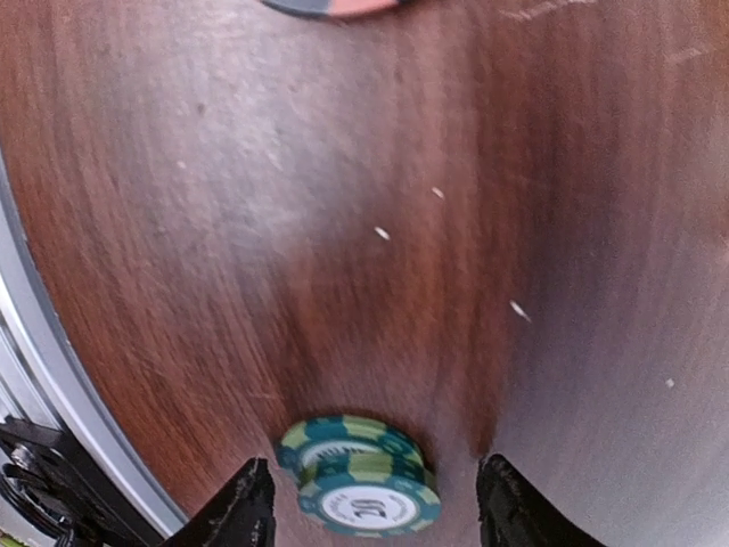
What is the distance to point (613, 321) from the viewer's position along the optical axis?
0.074m

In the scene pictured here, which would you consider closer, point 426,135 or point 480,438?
point 426,135

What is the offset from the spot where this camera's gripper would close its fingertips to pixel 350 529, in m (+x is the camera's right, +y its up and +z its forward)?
(-0.007, -0.021, 0.003)

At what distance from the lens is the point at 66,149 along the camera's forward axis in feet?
0.209

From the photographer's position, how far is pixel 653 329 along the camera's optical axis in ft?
0.243

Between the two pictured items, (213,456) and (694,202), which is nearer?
(694,202)

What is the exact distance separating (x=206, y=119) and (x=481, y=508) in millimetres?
112

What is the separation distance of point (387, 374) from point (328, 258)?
1.17 inches

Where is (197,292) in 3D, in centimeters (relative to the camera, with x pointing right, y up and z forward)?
(-3.7, -0.4, 7.7)

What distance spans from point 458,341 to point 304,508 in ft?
0.209

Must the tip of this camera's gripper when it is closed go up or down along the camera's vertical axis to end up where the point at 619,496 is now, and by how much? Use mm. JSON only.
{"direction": "down", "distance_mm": 29}

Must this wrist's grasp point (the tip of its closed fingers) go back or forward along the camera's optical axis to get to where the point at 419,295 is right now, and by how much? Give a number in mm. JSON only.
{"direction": "back", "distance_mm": 19}

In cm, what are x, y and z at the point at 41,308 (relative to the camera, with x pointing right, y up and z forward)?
(-9.6, -1.1, 8.5)

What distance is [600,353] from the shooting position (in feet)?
0.254

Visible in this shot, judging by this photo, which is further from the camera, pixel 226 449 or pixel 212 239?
pixel 226 449

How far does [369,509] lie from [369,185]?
0.081 meters

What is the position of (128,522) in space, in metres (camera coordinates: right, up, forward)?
(-0.111, -0.116, 0.127)

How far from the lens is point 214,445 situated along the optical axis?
0.100 meters

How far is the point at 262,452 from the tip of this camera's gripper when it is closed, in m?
0.033

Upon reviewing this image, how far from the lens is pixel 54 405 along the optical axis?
0.335 feet

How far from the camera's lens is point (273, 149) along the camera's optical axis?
6.3 cm

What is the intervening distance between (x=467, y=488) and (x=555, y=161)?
94mm

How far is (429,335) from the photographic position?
0.077 metres

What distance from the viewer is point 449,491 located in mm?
103

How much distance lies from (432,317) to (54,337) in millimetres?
111
